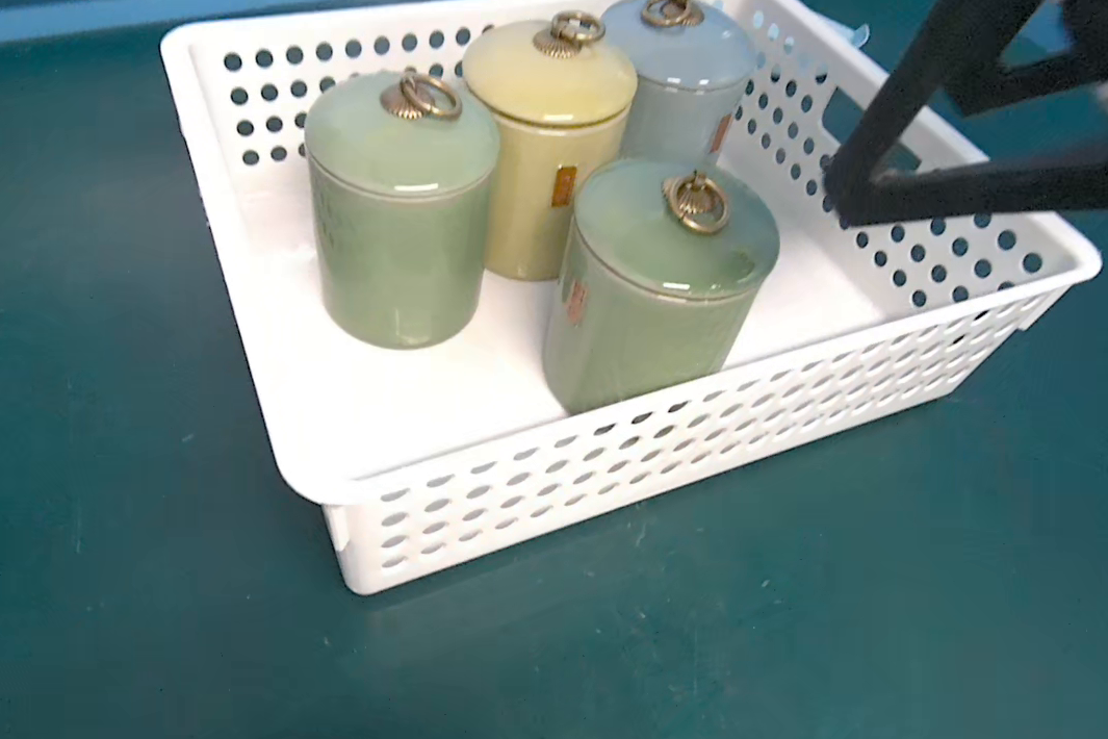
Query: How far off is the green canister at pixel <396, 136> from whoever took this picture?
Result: 27 centimeters
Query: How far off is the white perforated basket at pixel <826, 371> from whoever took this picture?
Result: 27 centimeters
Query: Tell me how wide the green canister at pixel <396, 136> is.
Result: 7 centimeters
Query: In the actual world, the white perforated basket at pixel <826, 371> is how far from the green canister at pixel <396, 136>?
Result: 18 centimeters
